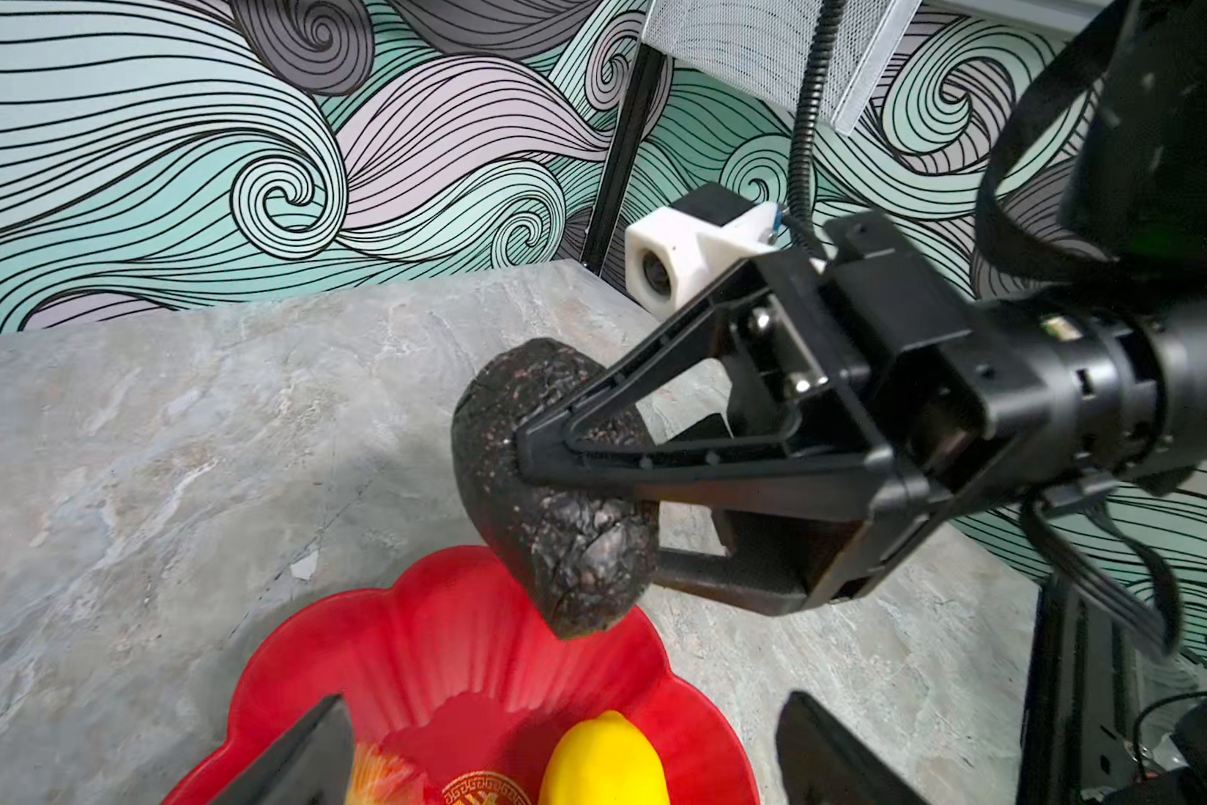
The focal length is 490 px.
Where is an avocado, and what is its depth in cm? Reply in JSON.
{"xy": [550, 502], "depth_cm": 12.4}
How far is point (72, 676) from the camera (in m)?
0.245
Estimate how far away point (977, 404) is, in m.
0.097
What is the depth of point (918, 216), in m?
0.553
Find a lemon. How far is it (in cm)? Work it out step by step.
Location: (603, 784)
Edge pixels: (542, 783), (666, 783)
Span in pixels = 666 − 542 = 124 px
Real span ≈ 5.7 cm
Depth = focal length × real span / span in pixels = 490 × 5.7 / 124 = 22.5 cm
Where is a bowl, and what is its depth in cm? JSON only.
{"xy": [451, 647], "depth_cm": 28.5}
